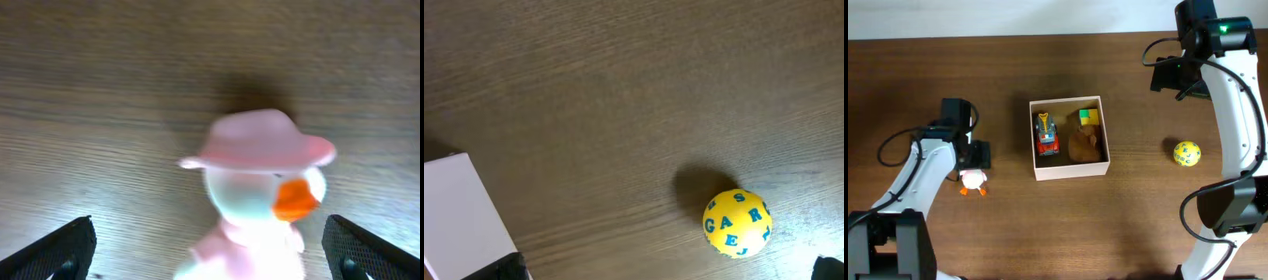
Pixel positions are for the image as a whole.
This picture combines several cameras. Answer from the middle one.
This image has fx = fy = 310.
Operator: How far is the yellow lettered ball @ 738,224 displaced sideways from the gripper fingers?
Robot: Right: 55 mm
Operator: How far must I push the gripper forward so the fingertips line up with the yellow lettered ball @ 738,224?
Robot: 146 mm
